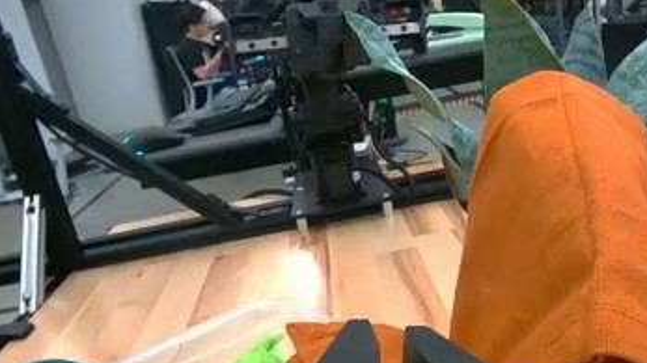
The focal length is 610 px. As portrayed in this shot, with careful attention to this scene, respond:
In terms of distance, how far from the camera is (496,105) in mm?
247

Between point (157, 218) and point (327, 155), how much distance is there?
294mm

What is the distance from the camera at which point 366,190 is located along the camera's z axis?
782 millimetres

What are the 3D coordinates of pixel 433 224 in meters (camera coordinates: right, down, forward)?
(0.125, 0.050, 0.686)

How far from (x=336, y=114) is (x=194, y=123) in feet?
1.99

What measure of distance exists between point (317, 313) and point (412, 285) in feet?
0.30

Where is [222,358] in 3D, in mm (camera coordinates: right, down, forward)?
(-84, 148, 491)

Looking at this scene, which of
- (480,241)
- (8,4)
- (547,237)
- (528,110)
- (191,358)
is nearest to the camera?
(547,237)

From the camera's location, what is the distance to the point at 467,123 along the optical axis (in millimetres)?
311

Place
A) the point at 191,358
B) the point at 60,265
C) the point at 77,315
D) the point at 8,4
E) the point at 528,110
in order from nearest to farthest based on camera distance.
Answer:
the point at 528,110
the point at 191,358
the point at 77,315
the point at 60,265
the point at 8,4

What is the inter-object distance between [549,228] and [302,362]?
169 millimetres

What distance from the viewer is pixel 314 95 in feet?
2.36

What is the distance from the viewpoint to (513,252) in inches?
8.63

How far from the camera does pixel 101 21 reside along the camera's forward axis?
15.645 feet

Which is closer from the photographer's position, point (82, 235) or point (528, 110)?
point (528, 110)

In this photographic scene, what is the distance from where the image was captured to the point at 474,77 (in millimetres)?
1062

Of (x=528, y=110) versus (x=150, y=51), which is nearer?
(x=528, y=110)

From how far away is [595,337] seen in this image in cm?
15.5

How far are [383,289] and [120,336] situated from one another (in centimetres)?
25.8

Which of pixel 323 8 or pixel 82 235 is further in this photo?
pixel 82 235

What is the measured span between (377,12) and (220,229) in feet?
1.13

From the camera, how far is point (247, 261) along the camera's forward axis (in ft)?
2.29

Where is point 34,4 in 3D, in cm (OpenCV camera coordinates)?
(-217.5, -132.0, 469.5)
